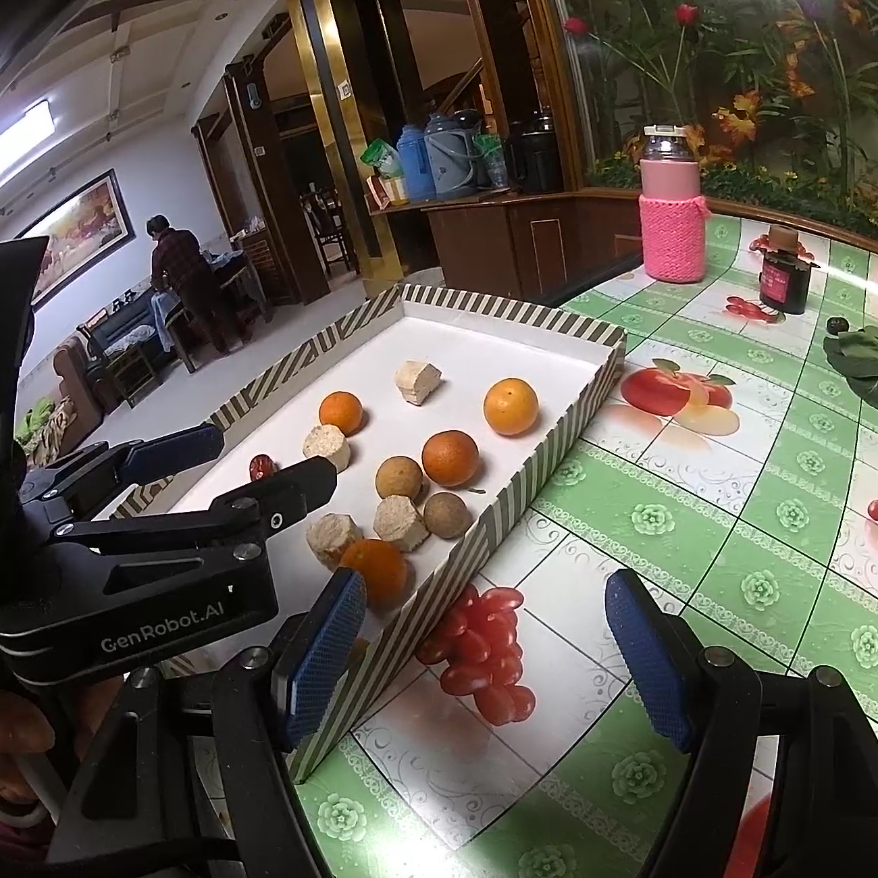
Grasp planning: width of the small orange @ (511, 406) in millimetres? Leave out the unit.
33
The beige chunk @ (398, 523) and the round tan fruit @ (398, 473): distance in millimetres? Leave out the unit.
29
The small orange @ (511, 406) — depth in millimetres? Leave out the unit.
236
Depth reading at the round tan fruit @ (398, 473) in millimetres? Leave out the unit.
214
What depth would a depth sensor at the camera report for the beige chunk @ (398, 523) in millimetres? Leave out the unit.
196
